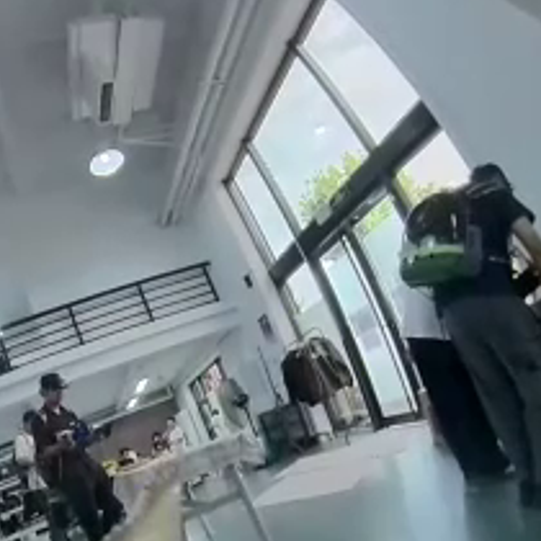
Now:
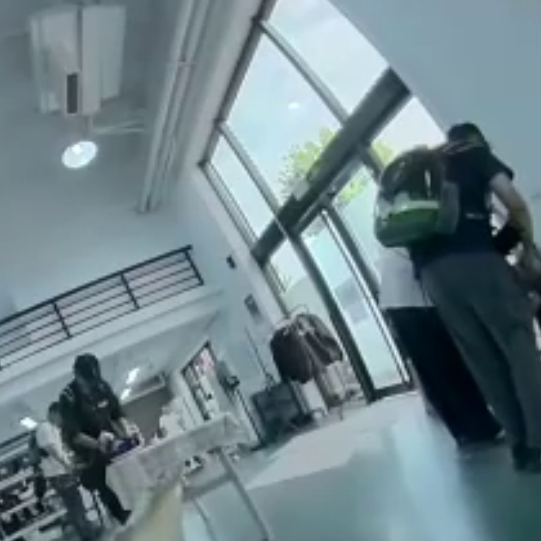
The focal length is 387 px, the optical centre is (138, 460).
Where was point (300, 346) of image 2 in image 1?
[311, 369]
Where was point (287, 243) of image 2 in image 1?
[305, 266]
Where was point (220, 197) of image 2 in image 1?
[241, 215]
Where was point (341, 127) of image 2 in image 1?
[367, 156]
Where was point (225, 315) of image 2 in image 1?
[238, 333]
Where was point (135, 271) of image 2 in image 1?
[152, 283]
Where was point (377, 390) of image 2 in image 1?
[385, 417]
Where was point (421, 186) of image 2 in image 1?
[447, 230]
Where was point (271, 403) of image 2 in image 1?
[279, 423]
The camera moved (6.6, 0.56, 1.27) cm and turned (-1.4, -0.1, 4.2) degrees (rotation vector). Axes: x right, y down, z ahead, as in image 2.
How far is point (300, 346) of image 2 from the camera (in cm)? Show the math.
Same point in image 1: (311, 369)
Lens distortion: too large to triangulate
Depth: about 454.2 cm
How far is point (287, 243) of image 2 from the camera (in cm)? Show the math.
Same point in image 1: (305, 266)
Lens distortion: too large to triangulate
Depth: about 455.7 cm
